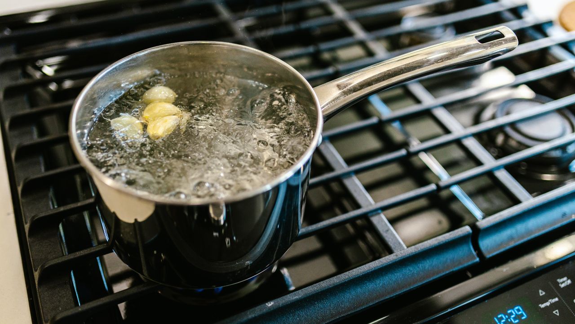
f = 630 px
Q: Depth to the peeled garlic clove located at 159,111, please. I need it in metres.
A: 0.471
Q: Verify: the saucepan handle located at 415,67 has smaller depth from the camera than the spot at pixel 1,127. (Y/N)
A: Y
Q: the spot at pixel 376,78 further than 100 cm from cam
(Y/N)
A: N
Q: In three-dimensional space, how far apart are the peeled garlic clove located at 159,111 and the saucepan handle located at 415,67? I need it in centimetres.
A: 19.3
